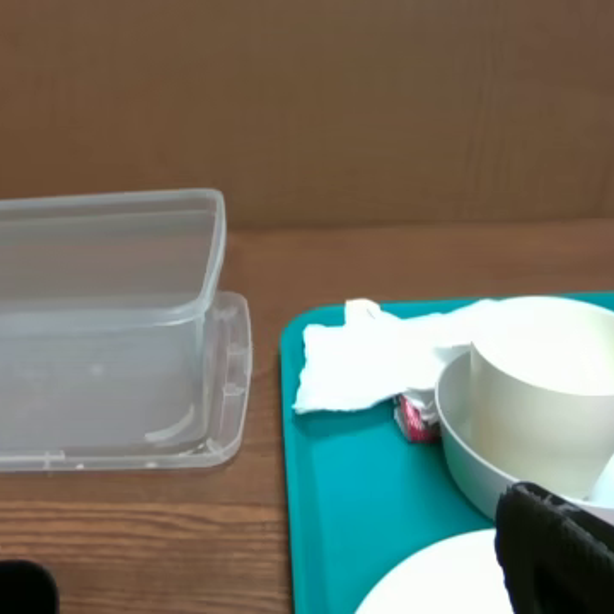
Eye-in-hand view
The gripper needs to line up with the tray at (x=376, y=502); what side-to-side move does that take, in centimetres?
Right by 7.3 cm.

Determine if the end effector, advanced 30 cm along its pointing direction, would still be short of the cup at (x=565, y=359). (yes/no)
No.

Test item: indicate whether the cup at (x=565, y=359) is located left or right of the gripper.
Right.

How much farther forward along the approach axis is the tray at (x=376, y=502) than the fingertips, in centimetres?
14.4 cm.

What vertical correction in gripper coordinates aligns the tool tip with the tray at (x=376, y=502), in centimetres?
Down by 14.6 cm.

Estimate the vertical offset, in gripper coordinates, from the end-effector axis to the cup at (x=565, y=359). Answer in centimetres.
Down by 6.6 cm.

